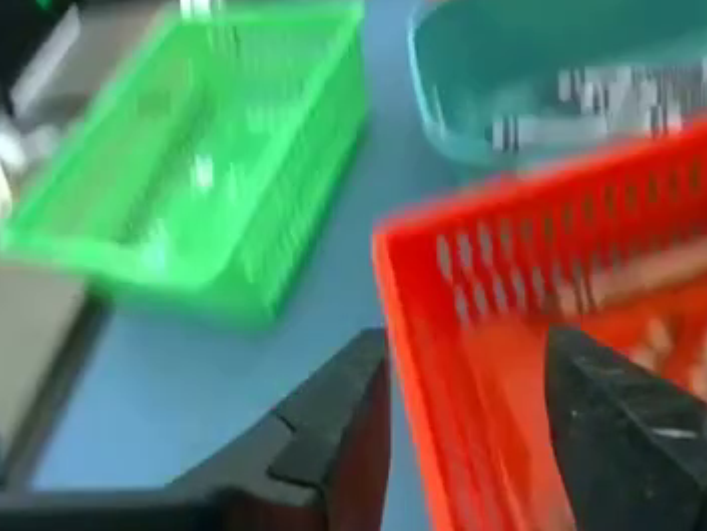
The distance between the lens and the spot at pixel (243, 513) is 39 mm.
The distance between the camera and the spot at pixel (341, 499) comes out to 66 mm.
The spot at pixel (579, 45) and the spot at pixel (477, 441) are 186 mm apart.
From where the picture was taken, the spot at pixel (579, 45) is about 284 mm away.
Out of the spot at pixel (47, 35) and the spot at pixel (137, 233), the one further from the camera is the spot at pixel (47, 35).
